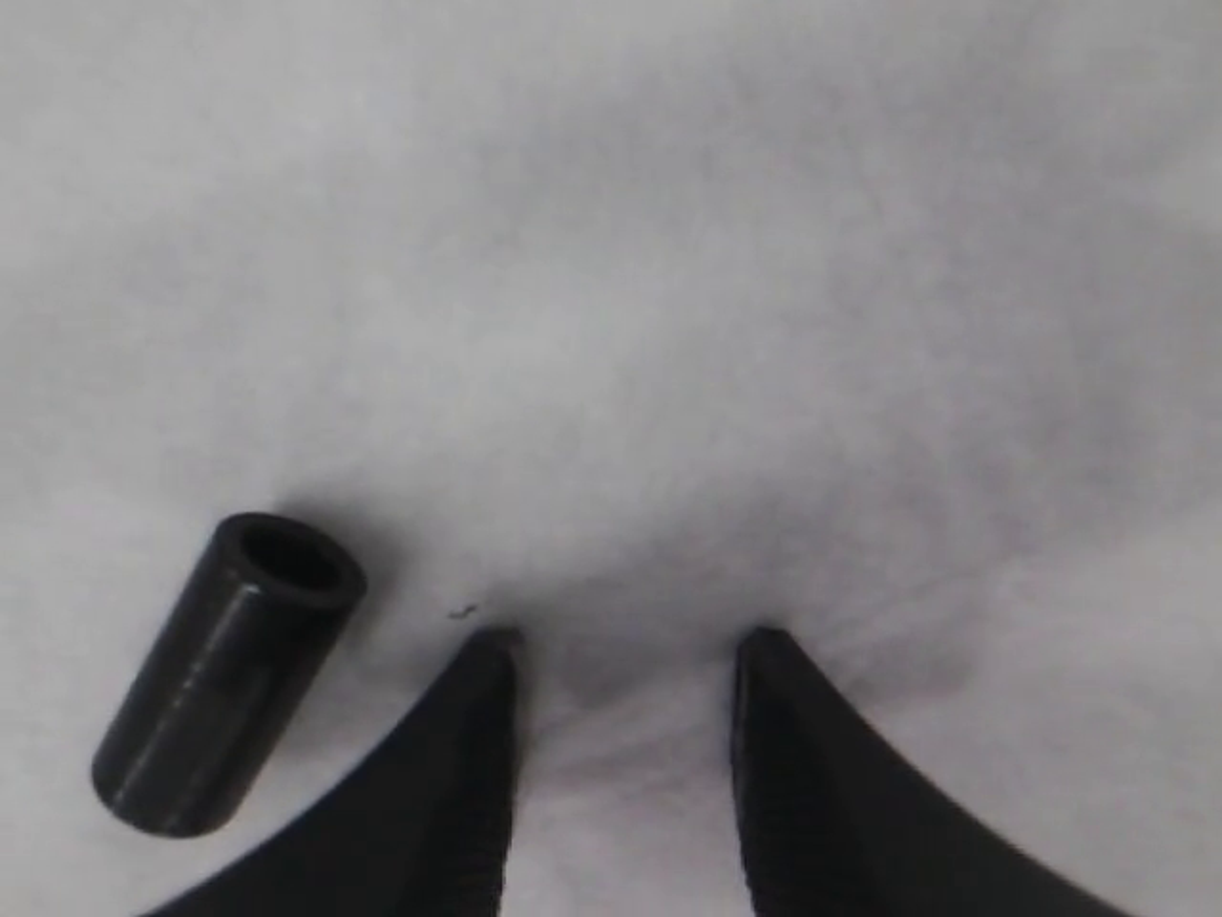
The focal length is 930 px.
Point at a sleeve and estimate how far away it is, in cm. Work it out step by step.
Pixel: (228, 667)
Edge pixels: (158, 640), (292, 716)
Size in pixels = √((292 − 158)² + (716 − 640)²) = 154 px
Actual size ≈ 1.6 cm
Depth = focal length × actual size / size in pixels = 930 × 1.6 / 154 = 9.7 cm
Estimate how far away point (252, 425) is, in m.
0.109
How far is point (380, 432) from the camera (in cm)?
11.0
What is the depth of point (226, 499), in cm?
11.1
